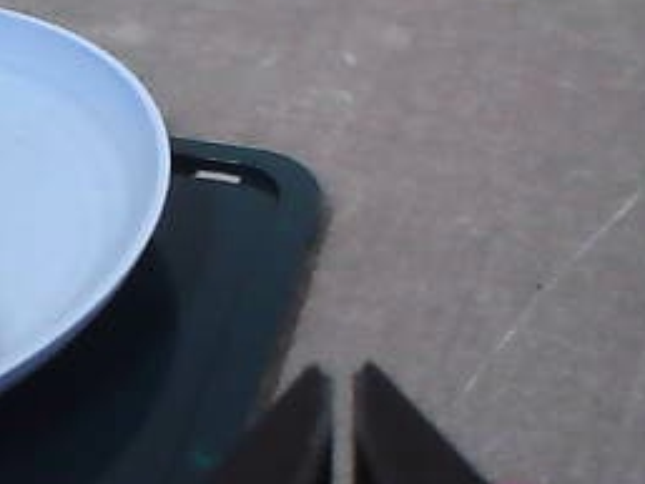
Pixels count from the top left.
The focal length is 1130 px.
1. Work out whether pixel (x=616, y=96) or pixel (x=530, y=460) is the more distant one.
pixel (x=616, y=96)
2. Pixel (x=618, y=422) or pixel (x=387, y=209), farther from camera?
Looks like pixel (x=387, y=209).
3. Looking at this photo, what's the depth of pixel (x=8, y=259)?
About 30.9 cm.
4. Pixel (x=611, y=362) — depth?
Looks like 30.3 cm.
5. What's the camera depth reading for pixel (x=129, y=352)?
28.8 cm.
